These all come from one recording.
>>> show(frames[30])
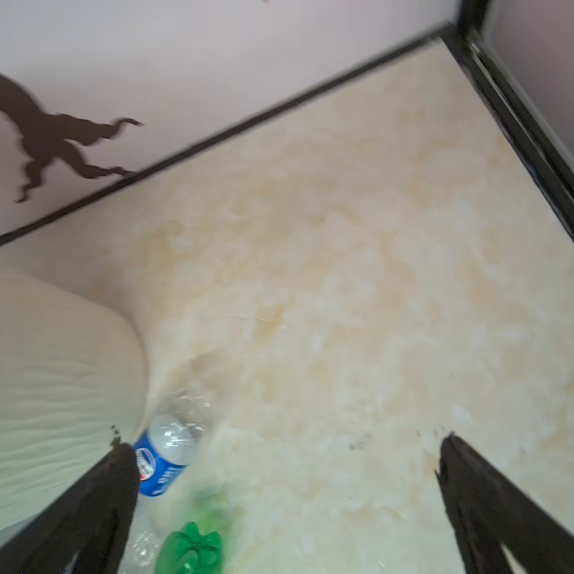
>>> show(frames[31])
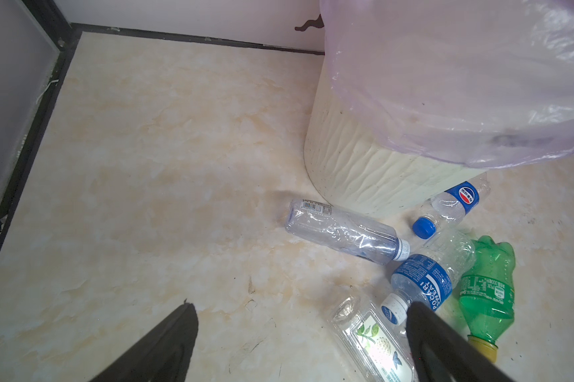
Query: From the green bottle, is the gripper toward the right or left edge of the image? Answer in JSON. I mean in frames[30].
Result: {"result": "right"}
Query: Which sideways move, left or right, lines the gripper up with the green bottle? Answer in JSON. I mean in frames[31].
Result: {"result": "right"}
